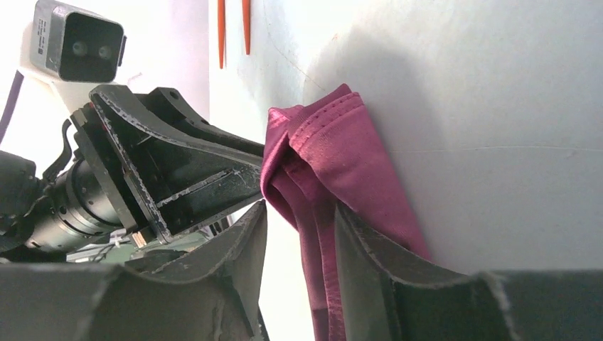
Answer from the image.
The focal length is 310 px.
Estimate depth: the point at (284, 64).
Approximately 20.6 centimetres.
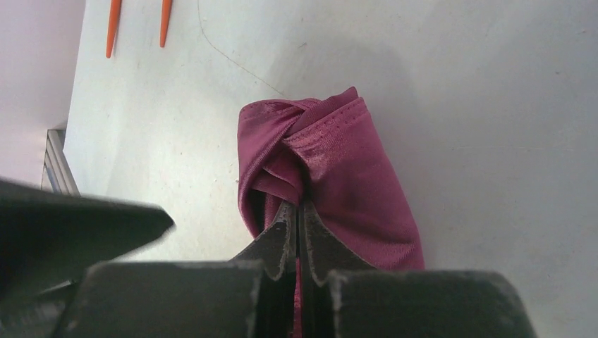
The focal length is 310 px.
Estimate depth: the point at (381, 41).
Approximately 12.8 centimetres.
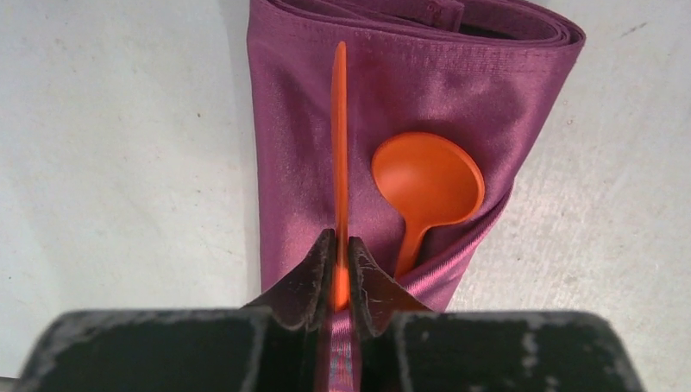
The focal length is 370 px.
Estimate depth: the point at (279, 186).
Approximately 14.8 centimetres.
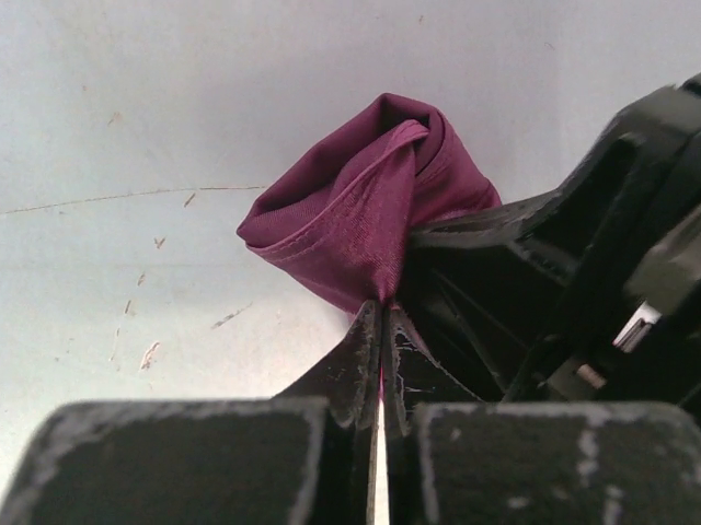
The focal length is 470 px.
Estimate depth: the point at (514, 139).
Approximately 20.0 centimetres.
